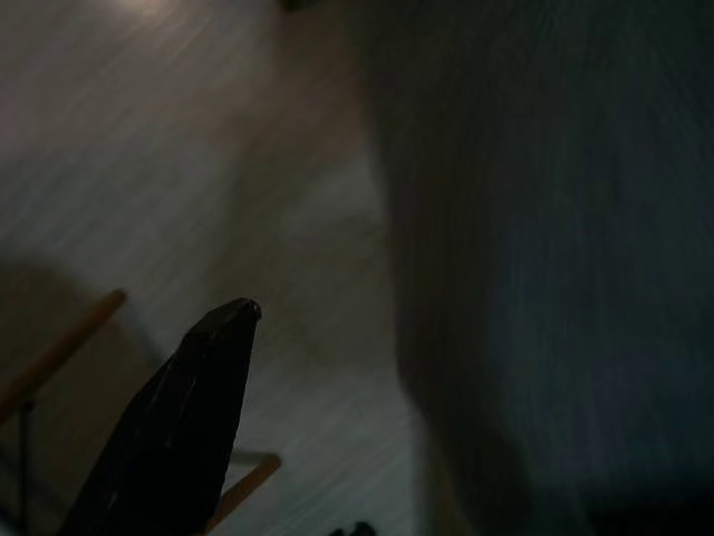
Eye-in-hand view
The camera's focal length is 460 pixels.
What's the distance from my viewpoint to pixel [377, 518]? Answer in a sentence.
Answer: Seen from the camera, pixel [377, 518] lies at a depth of 657 millimetres.
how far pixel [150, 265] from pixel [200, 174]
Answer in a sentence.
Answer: Between pixel [150, 265] and pixel [200, 174], the distance is 146 millimetres.
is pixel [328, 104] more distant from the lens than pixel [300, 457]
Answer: nope
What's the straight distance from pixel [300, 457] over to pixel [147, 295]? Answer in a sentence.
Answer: Pixel [300, 457] and pixel [147, 295] sit about 317 millimetres from each other.
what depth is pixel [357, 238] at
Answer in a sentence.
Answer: Seen from the camera, pixel [357, 238] lies at a depth of 586 millimetres.
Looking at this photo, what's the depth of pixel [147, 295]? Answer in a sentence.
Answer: Measured from the camera, pixel [147, 295] is 638 millimetres away.
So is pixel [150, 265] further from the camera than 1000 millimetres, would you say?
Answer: nope
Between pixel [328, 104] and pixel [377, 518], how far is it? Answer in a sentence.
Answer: From pixel [377, 518] to pixel [328, 104] it is 578 millimetres.
